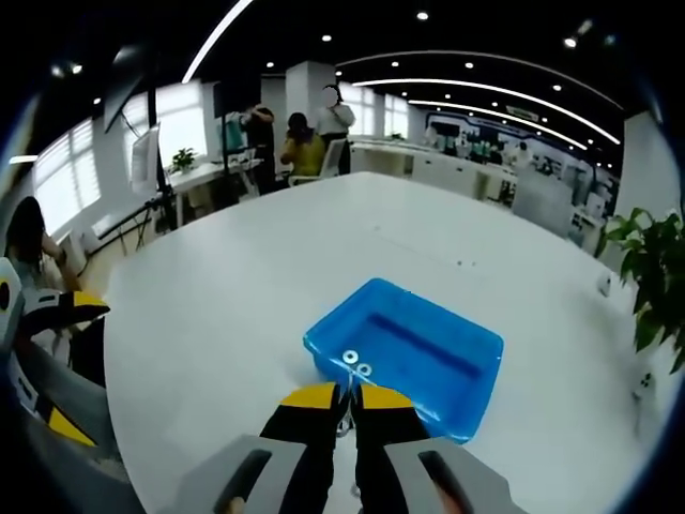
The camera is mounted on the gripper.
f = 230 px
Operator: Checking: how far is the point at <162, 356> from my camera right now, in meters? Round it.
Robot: 0.21 m
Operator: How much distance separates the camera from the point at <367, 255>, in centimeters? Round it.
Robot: 41 cm
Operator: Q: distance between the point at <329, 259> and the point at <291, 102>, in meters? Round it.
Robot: 4.10 m
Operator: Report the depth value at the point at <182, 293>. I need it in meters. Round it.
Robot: 0.32 m
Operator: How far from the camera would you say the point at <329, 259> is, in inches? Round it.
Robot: 16 in
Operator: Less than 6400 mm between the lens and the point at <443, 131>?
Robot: yes
